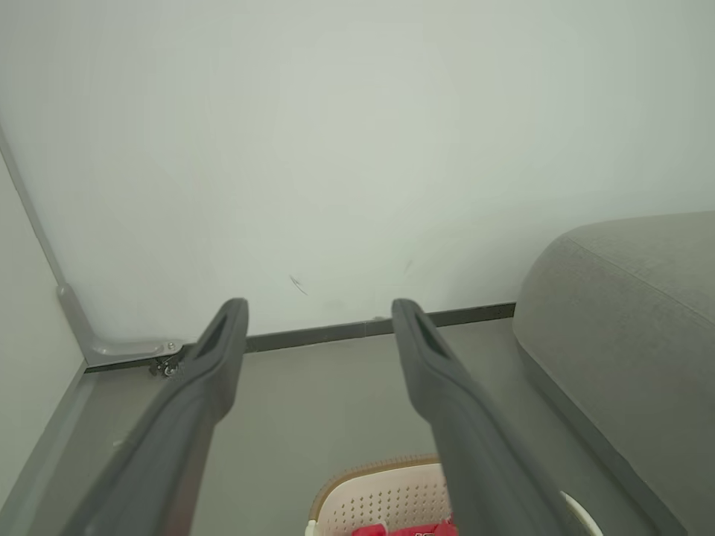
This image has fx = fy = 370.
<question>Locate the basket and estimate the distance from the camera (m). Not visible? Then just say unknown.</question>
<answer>373,494, 0.471 m</answer>
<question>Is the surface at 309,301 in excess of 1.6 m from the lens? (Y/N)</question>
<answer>N</answer>
